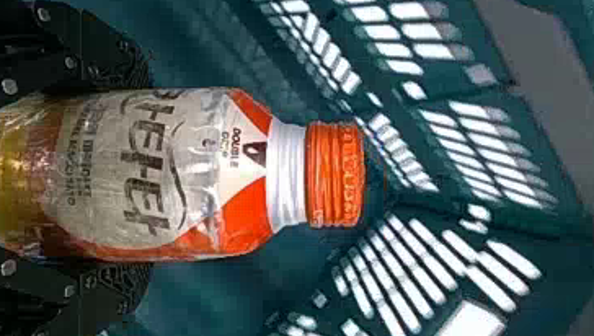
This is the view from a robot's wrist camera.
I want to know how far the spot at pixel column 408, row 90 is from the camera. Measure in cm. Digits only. 24.8
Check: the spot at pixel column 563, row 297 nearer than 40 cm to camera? Yes
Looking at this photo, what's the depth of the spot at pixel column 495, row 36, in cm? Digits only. 17.1
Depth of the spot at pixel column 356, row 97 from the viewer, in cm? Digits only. 30.7
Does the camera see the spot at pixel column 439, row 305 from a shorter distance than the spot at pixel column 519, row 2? No
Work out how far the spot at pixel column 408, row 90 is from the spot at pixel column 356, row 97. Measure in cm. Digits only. 6.5
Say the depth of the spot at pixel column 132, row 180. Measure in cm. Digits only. 12.3
